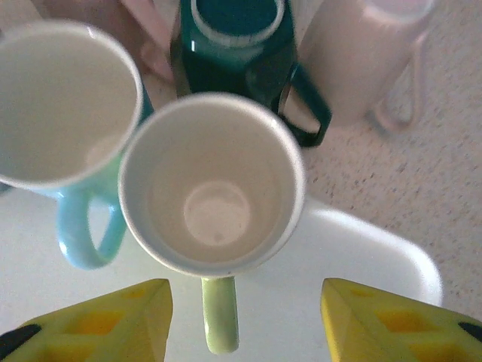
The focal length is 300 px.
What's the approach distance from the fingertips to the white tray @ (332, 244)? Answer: about 0.116 m
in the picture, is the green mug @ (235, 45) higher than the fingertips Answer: yes
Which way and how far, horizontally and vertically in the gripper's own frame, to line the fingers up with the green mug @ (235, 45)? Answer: 0.005 m left, then 0.069 m up
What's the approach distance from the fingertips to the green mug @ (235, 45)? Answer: about 0.088 m
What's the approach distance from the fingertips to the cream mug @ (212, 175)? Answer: about 0.128 m
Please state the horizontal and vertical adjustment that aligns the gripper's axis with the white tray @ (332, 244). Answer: 0.068 m right, then 0.071 m down
